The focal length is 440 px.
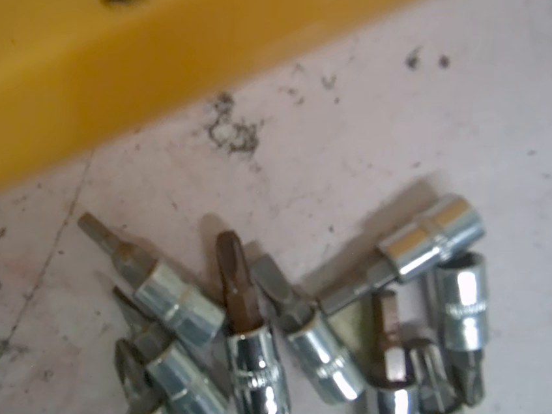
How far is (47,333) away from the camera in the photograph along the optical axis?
85 mm

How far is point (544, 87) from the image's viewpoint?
0.359 feet

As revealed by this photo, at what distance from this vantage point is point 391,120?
101 mm

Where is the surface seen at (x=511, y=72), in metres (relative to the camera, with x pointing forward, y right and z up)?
(0.107, 0.046, 0.025)

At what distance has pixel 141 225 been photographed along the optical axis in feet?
0.290

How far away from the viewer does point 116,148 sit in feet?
0.280

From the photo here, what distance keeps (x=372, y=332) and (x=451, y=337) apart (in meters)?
0.015

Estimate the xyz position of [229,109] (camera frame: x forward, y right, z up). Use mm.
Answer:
(91, -10, 18)

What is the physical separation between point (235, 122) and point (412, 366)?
0.063 metres

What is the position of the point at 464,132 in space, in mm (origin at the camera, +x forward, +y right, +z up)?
(106, 38, 14)

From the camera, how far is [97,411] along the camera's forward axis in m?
0.090

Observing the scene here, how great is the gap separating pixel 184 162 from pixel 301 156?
0.080 ft

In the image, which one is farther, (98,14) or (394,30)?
(394,30)

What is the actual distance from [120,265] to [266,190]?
34 mm

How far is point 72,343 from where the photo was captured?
0.087 meters

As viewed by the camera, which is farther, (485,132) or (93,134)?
(485,132)

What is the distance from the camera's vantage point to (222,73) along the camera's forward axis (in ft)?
0.293

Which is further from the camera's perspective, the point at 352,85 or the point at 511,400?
the point at 511,400

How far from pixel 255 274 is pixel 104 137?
1.59 inches

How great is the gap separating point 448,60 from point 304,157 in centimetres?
3.4

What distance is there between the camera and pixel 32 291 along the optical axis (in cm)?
8.3
